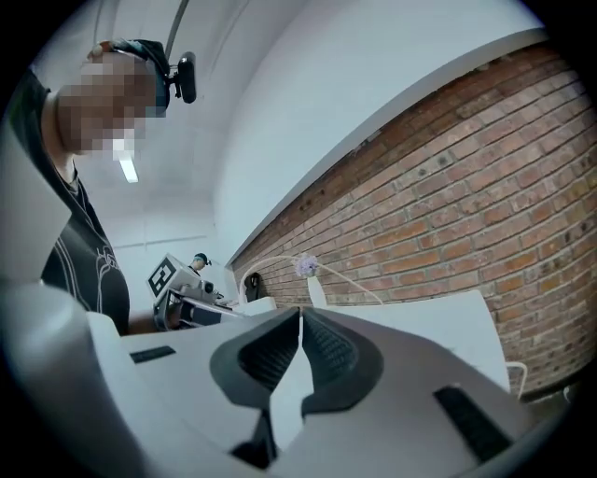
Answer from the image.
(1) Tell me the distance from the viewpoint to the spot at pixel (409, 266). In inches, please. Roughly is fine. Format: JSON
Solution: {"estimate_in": 18}
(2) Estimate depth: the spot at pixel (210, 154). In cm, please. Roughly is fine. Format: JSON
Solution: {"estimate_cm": 197}
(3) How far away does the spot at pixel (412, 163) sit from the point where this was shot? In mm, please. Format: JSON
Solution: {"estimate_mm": 407}
